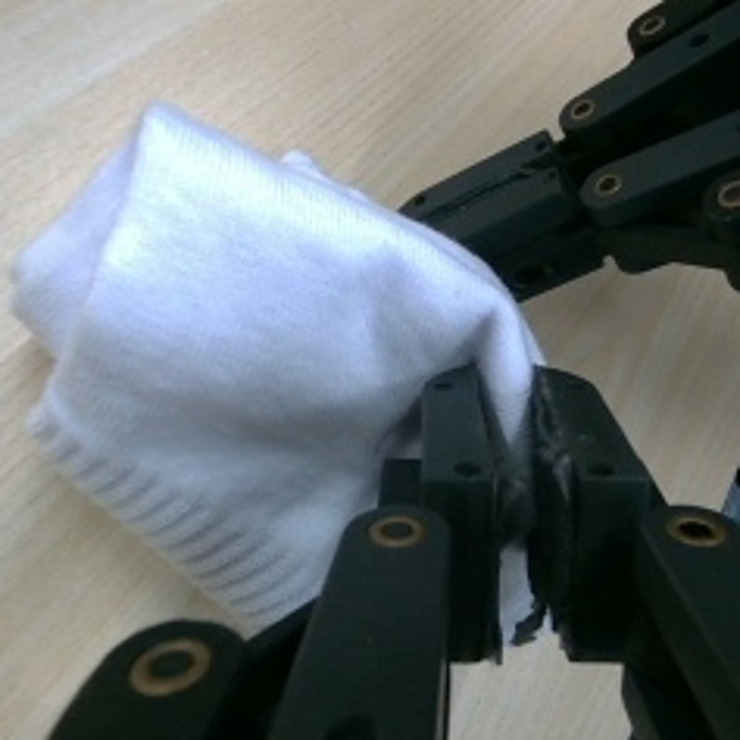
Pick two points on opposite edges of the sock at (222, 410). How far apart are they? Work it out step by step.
Actual span: about 5.3 cm
Edges: (129, 522), (388, 214)
Span in the image = sqrt((388 - 129)^2 + (522 - 214)^2) = 402 px
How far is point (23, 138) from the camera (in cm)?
12.6
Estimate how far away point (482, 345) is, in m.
0.090
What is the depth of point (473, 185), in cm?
13.4
